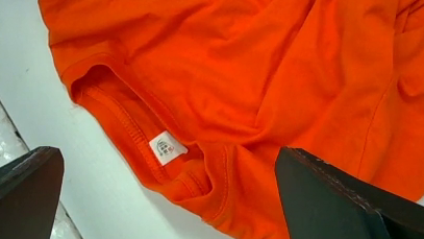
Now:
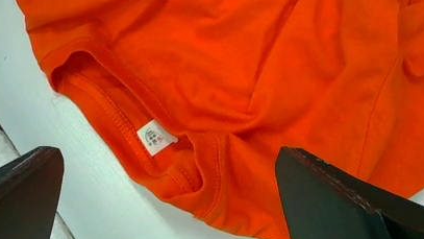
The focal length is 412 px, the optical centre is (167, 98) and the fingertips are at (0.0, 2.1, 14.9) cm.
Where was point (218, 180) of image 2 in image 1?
[226, 187]
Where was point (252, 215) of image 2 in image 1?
[256, 222]
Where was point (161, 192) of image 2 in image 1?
[173, 195]
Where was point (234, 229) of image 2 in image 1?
[239, 234]
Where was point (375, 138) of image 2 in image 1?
[372, 152]
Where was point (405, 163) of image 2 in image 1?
[400, 176]
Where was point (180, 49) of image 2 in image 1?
[192, 67]
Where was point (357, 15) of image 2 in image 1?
[356, 39]
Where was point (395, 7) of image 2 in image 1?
[390, 33]
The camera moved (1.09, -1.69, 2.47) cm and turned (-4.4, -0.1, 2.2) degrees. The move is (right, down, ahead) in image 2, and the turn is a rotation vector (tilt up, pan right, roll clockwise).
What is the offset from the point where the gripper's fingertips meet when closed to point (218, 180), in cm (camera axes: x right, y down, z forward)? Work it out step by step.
In image 1: (226, 187)
Lens distortion: small
With the camera's turn undone = (226, 187) rotated by (4.4, 0.1, -2.2) degrees = (229, 152)
Shift in y = 152 - 180 = -28 px
Pixels from centre = 152 - 98 = 54 px
Depth = (focal length × move down - pixels from centre × move ahead) / shift = (412 × (-1.69) - 54 × 2.47) / (-28) = (-696.28 - 133.38) / (-28) = -829.66 / (-28) = 29.6 cm
Right of the camera = (x - centre x) × depth / focal length = (218 - 167) × 29.6 / 412 = 3.7 cm
Down from the camera = (y - centre y) × depth / focal length = (180 - 98) × 29.6 / 412 = 5.9 cm
From the fingertips = (right, down, depth) - fingertips = (3.7, 5.9, 29.6) - (0.0, 2.1, 14.9) = (3.7, 3.8, 14.7) cm
If I closed now, would that point be between the fingertips? no
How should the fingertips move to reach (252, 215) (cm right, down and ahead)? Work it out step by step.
In image 1: (256, 222)
Lens distortion: small
With the camera's turn undone = (256, 222) rotated by (4.4, 0.1, -2.2) degrees = (259, 185)
Shift in y = 185 - 215 = -30 px
Pixels from centre = 185 - 98 = 87 px
Depth = (focal length × move down - pixels from centre × move ahead) / shift = (412 × (-1.69) - 87 × 2.47) / (-30) = (-696.28 - 214.89) / (-30) = -911.17 / (-30) = 30.4 cm
Right of the camera = (x - centre x) × depth / focal length = (252 - 167) × 30.4 / 412 = 6.3 cm
Down from the camera = (y - centre y) × depth / focal length = (215 - 98) × 30.4 / 412 = 8.6 cm
From the fingertips = (right, down, depth) - fingertips = (6.3, 8.6, 30.4) - (0.0, 2.1, 14.9) = (6.3, 6.5, 15.5) cm
If I closed now, would that point be between the fingertips? no
